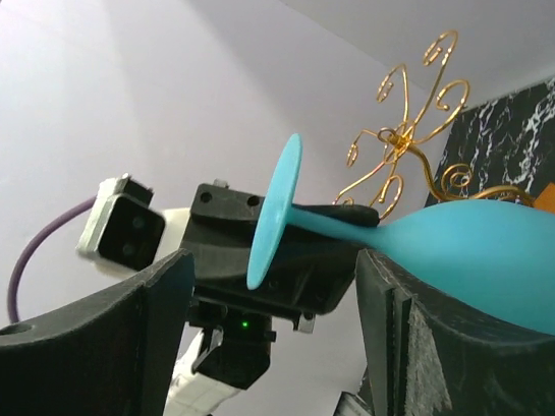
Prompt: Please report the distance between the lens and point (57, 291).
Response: 751 mm

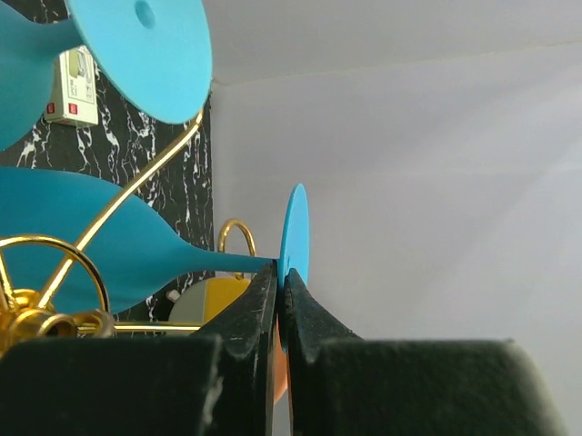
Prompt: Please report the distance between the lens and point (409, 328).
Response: 757 mm

